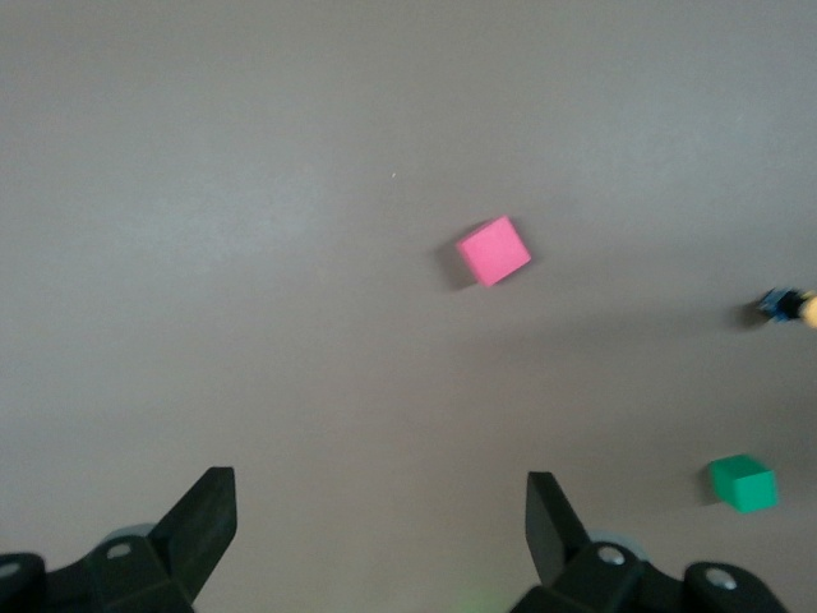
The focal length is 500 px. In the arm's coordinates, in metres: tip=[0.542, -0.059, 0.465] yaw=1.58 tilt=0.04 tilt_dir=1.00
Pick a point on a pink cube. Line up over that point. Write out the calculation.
Pink cube: at (494, 252)
Spot straight below the gripper: (393, 321)
Gap right in the picture: about 0.117 m
Gap up in the picture: about 0.084 m
Picture right, in the arm's axes = (cos(yaw), sin(yaw)) = (cos(1.58), sin(1.58)) = (-0.009, 1.000)
Picture up, in the arm's axes = (-sin(yaw), cos(yaw)) = (-1.000, -0.009)
Move = gap right * picture right + gap up * picture up = 0.117 * (-0.009, 1.000) + 0.084 * (-1.000, -0.009) = (-0.085, 0.116) m
New position = tip + move = (0.542, -0.059) + (-0.085, 0.116) = (0.457, 0.057) m
Distance to move = sqrt((-0.085)^2 + 0.116^2) = 0.144 m
Lined up before moving (within 0.02 m)? 0.144 >= 0.02, so no
